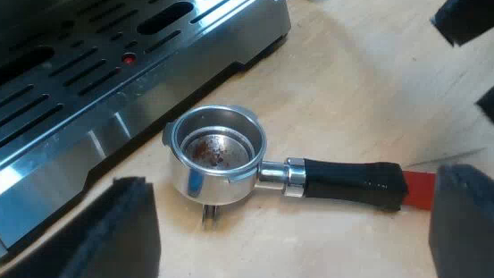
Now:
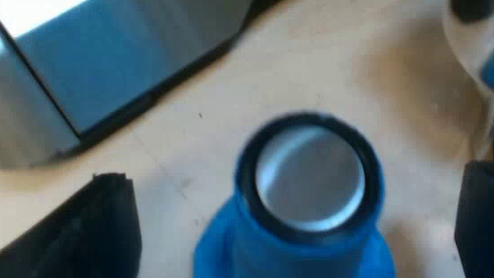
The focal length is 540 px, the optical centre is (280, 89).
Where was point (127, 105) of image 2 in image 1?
[29, 234]
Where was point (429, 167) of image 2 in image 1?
[181, 238]
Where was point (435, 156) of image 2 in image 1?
[185, 232]
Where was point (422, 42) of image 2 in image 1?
hidden
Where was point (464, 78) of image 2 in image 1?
hidden
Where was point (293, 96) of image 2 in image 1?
hidden
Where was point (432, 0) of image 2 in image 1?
hidden
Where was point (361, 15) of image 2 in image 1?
[152, 170]
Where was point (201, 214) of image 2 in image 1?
out of view
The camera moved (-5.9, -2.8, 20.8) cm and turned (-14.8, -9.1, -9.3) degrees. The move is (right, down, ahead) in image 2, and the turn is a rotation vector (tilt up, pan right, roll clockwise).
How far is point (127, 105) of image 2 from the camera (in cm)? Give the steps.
Match in image 1: (29, 234)
Lens distortion: small
Without the rotation = (29, 234) rotated by (14.8, 9.1, 9.3) degrees = (124, 55)
Shift in y = 55 - 105 = -50 px
Pixels from centre = 55 - 89 = -34 px
Depth = (focal length * move down - pixels from centre * move ahead) / shift = (540 * (-2.8) - (-34) * 20.8) / (-50) = (-1512 - (-707.2)) / (-50) = -804.8 / (-50) = 16.1 cm
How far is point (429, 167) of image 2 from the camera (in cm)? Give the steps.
Match in image 1: (181, 238)
Lens distortion: small
Without the rotation = (181, 238) rotated by (14.8, 9.1, 9.3) degrees = (259, 84)
Shift in x = 259 - 429 = -170 px
Pixels from centre = 259 - 280 = -21 px
Depth = (focal length * move right - pixels from centre * move ahead) / shift = (540 * (-5.9) - (-21) * 20.8) / (-170) = (-3186 - (-436.8)) / (-170) = -2749.2 / (-170) = 16.2 cm
